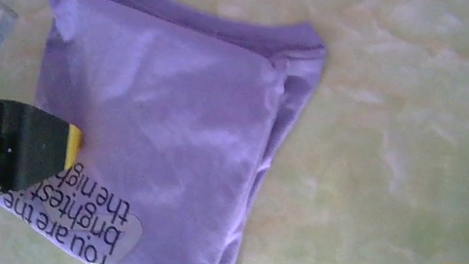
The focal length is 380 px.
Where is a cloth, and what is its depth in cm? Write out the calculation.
Location: (184, 98)
Endpoints: (88, 262), (196, 12)
Size in the image = sqrt((196 - 88)^2 + (262 - 12)^2) = 272 px
Physical size ≈ 20.6 cm
Distance = focal length * physical size / size in the image = 380 * 20.6 / 272 = 28.8 cm
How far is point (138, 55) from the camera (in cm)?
29.7
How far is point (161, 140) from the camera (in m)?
0.287
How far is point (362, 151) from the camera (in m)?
0.251
